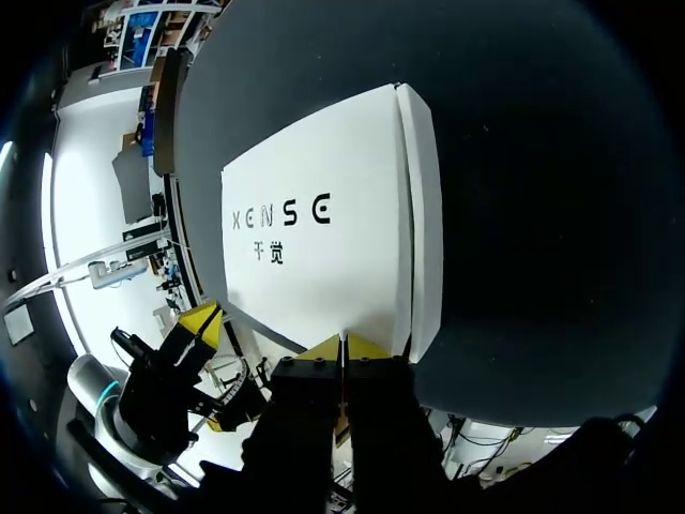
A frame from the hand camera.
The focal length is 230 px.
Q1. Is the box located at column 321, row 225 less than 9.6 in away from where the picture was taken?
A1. Yes

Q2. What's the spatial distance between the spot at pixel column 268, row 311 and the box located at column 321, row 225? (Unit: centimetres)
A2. About 8.3 cm

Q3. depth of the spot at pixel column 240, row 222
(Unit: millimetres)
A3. About 157 mm

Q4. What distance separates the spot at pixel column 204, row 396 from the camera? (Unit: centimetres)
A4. About 16.2 cm

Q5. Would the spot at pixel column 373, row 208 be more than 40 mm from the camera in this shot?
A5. Yes

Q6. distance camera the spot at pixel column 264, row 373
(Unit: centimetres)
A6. About 257.4 cm

